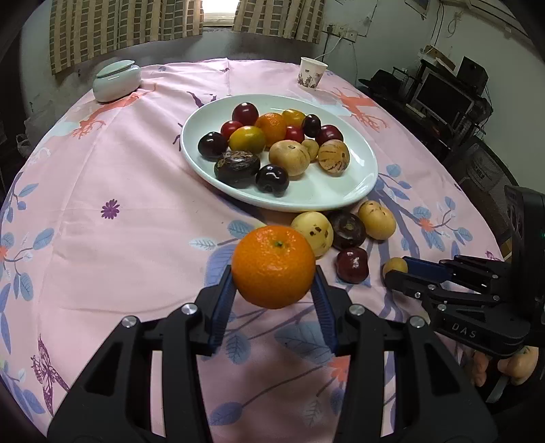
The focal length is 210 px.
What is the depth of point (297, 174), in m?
0.23
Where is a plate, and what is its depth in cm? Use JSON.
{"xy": [316, 191], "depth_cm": 23.2}
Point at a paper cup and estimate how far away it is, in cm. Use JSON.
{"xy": [311, 73], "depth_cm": 43.2}
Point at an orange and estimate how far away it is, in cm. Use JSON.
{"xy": [273, 265], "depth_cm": 10.3}
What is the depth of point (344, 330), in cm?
7.0
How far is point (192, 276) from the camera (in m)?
0.15
